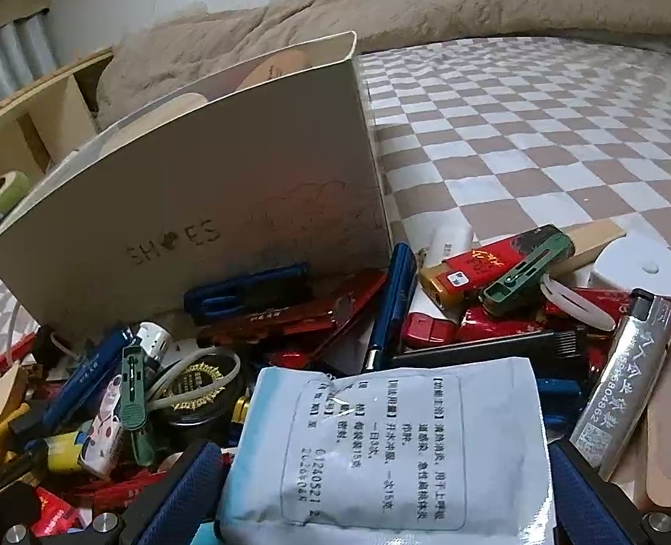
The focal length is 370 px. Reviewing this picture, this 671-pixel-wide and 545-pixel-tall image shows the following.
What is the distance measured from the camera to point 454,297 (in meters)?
0.148

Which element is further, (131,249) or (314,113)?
(131,249)

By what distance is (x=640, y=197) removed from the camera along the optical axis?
0.197 meters

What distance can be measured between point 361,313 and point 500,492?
0.112 m

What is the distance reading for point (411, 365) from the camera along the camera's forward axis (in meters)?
0.135

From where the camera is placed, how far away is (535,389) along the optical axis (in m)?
0.099

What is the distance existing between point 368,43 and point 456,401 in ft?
3.113

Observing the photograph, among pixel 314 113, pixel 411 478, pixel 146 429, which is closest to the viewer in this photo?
pixel 411 478

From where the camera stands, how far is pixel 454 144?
310mm

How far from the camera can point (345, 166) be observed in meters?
0.172

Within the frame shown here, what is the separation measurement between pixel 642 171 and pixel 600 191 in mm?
68

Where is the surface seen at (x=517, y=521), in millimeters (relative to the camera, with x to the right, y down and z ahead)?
(45, 62, 71)

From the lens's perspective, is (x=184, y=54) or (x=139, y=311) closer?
(x=139, y=311)

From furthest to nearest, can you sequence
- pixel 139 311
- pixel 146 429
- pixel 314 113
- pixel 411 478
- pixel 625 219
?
pixel 139 311, pixel 625 219, pixel 314 113, pixel 146 429, pixel 411 478

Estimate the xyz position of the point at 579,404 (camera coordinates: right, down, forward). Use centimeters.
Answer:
(8.4, 4.3, 10.3)

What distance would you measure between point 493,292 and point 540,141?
8.86 inches

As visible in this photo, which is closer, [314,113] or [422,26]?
[314,113]

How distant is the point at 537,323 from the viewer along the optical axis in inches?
5.34

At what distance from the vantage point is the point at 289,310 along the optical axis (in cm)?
16.4

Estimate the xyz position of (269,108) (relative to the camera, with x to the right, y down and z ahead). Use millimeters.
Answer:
(-30, -73, 153)

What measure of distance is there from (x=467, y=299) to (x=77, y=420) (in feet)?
0.700

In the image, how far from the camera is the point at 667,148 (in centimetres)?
24.5
